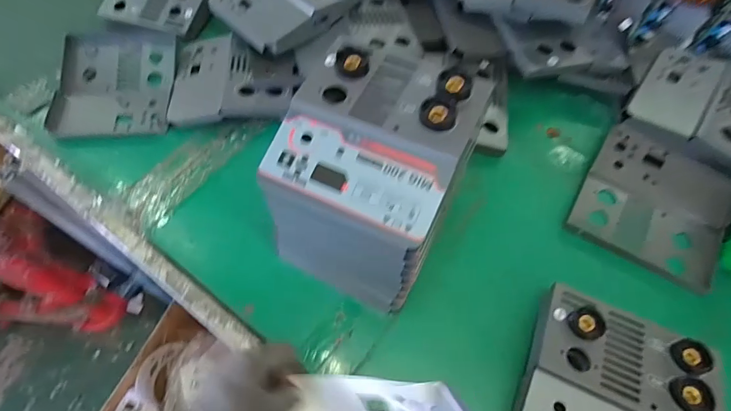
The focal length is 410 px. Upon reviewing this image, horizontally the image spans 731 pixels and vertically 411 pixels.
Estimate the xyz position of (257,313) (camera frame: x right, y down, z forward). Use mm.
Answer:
(-114, 114, 429)

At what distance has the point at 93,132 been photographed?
54.2cm

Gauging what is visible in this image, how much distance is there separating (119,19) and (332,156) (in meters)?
0.516

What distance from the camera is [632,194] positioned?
49.3 cm

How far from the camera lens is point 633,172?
0.503 m

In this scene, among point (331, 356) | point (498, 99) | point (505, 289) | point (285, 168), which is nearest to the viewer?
point (285, 168)

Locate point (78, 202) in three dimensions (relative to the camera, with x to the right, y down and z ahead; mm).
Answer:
(-352, -3, 497)

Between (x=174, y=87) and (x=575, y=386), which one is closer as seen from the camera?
(x=575, y=386)

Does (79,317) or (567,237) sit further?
(79,317)

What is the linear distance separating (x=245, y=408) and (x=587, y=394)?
291 millimetres

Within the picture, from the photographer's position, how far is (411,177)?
0.325 m

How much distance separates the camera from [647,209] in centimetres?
48.6

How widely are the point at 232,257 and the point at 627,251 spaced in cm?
45.2

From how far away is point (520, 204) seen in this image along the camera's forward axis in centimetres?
48.4

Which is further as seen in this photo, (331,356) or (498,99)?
(498,99)

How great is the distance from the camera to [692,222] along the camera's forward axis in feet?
1.563

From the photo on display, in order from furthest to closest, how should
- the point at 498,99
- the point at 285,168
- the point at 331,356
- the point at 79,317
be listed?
the point at 79,317 → the point at 498,99 → the point at 331,356 → the point at 285,168

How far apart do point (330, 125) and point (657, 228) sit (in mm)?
406

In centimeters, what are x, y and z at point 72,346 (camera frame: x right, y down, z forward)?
(-80.6, 38.9, 111.4)

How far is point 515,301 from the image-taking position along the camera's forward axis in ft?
1.459

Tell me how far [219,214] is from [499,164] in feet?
1.156

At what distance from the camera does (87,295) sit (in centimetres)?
106.5

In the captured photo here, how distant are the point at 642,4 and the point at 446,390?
626 mm
